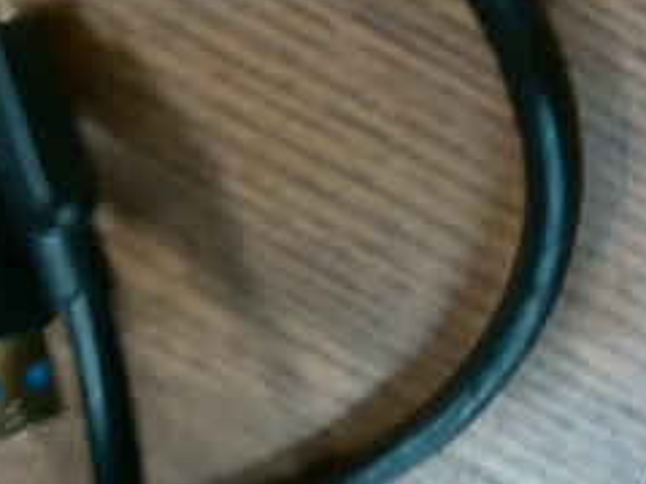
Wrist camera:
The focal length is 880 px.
dist the surface at (x=347, y=87) to the surface at (x=398, y=255) ... 0.022 m
the surface at (x=209, y=4) distance from the surface at (x=474, y=36) ... 0.029 m
the surface at (x=433, y=182) camera range ... 0.104 m
distance from the surface at (x=382, y=304) to the surface at (x=579, y=193) ... 0.027 m
the surface at (x=347, y=87) range from camera ... 0.099 m
the surface at (x=209, y=4) depth ... 0.095 m
